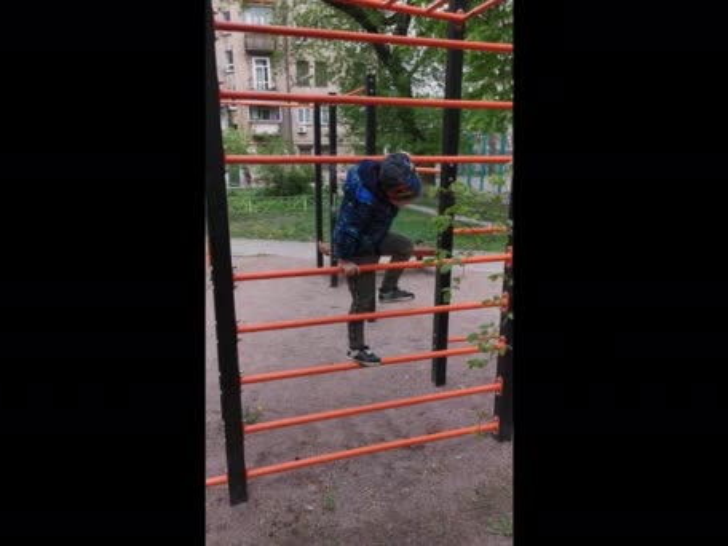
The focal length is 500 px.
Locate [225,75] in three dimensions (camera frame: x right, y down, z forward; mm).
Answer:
(-6099, -8707, 21958)

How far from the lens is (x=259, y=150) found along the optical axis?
1651cm

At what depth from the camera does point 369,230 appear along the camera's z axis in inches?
110

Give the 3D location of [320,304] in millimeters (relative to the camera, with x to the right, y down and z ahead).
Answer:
(-480, 340, 5441)

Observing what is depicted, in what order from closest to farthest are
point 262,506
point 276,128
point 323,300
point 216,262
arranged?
1. point 216,262
2. point 262,506
3. point 323,300
4. point 276,128

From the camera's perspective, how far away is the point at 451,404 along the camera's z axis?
3.25 metres

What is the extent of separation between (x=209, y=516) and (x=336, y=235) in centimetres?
152

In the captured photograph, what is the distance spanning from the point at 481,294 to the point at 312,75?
1554 centimetres

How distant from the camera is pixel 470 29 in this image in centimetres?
418

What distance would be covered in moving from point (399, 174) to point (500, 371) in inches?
48.0

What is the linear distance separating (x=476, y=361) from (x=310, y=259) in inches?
225

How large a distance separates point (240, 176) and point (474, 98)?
1556 cm

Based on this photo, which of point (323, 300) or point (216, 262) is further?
point (323, 300)

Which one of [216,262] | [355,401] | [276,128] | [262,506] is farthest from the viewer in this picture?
[276,128]

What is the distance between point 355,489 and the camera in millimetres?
2375

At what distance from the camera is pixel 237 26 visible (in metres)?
1.77

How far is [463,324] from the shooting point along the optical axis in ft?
15.3

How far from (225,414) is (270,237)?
26.6ft

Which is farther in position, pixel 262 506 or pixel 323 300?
pixel 323 300

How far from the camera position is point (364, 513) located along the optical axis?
7.23 feet

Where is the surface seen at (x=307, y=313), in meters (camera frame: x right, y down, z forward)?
(-0.59, 0.42, 5.14)

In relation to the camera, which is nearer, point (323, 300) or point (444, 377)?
point (444, 377)

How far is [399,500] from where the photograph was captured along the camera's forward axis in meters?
2.29
